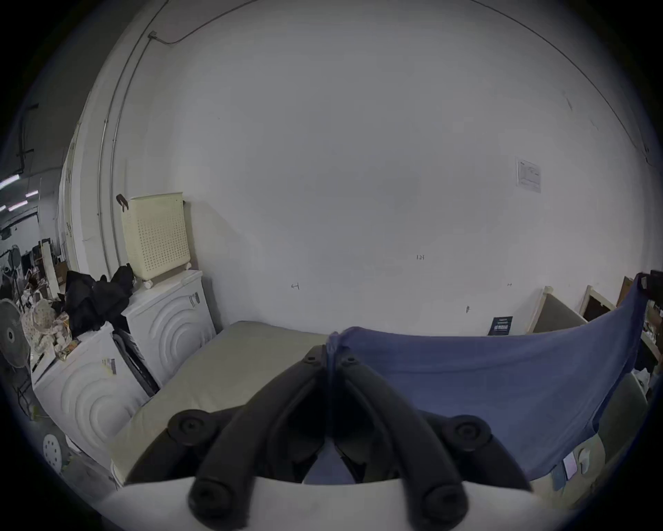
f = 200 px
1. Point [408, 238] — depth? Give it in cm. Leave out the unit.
87
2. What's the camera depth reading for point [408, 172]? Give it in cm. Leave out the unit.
78
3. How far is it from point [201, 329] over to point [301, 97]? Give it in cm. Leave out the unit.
142
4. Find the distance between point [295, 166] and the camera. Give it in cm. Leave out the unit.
86
